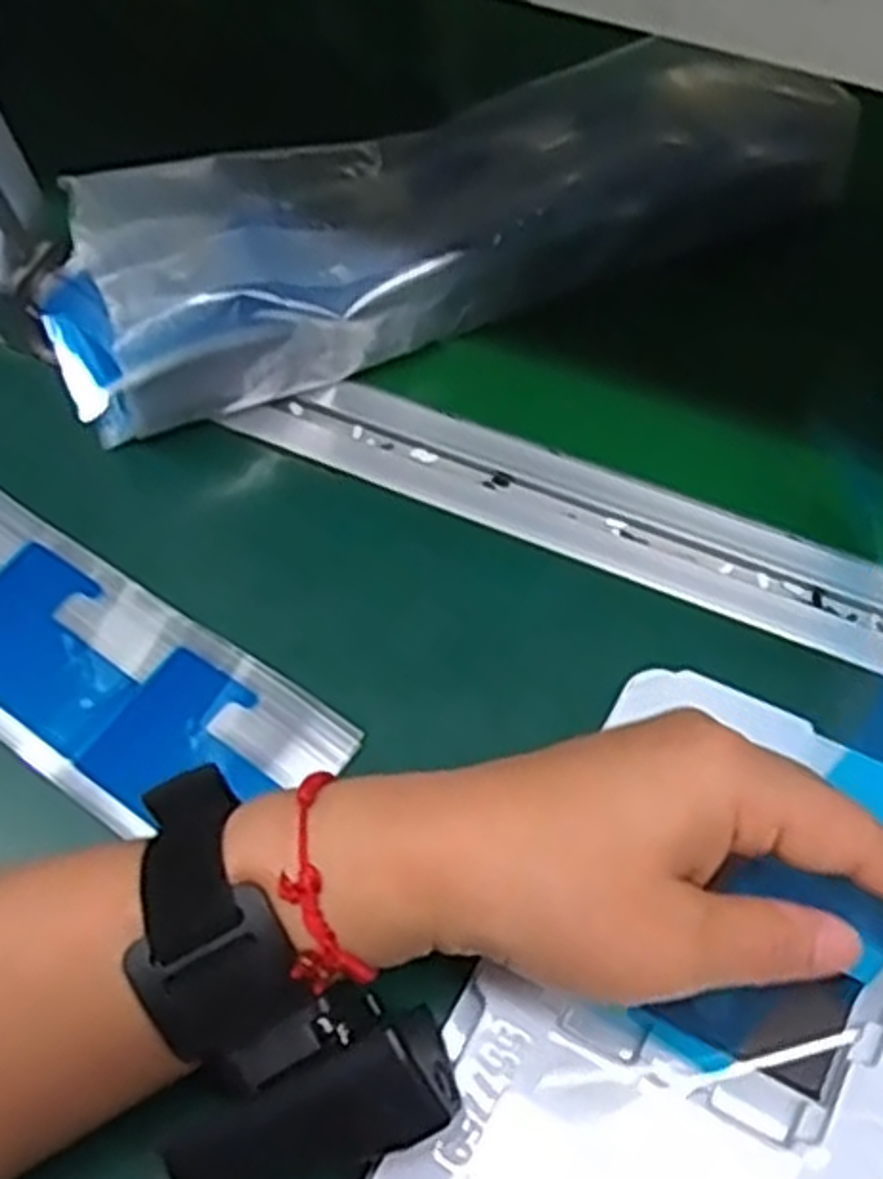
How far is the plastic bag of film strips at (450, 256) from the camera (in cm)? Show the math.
Edges: (43, 331), (857, 98)
True size ≈ 33.9 cm
Size in the image = √((857 - 43)² + (331 - 98)²) = 847 px
Focal length ≈ 1120 px
Depth = focal length · true size / size in the image = 1120 · 33.9 / 847 = 44.8 cm
